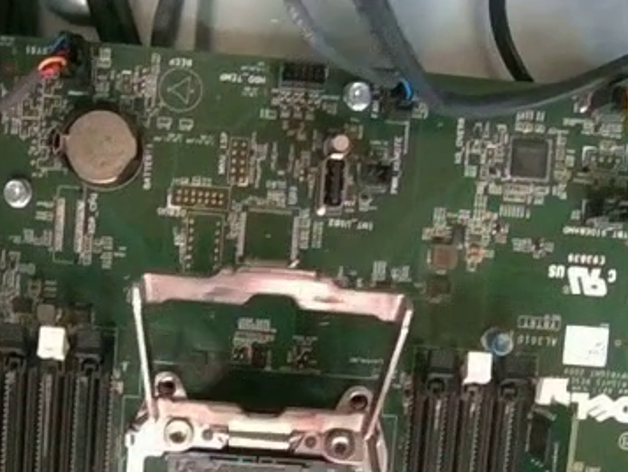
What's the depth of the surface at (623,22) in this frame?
That's 23 centimeters.
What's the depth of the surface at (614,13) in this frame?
That's 23 centimeters.
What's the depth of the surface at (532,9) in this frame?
That's 23 centimeters.
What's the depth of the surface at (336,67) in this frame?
That's 21 centimeters.
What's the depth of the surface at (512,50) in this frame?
That's 21 centimeters.
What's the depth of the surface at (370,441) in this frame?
That's 20 centimeters.
